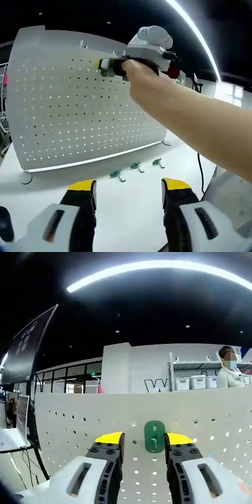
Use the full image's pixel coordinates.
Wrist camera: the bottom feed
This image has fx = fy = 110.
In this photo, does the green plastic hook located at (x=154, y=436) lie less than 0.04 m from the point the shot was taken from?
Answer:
no
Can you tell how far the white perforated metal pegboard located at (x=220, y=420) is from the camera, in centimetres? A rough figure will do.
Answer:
9 cm, roughly.
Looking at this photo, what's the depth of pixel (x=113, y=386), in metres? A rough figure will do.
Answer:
The depth is 2.66 m.
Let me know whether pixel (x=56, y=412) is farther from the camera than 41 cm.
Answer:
no
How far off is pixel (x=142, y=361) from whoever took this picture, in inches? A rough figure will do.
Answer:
It's about 111 in away.
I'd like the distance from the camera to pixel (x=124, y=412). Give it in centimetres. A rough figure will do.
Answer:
Depth: 13 cm.
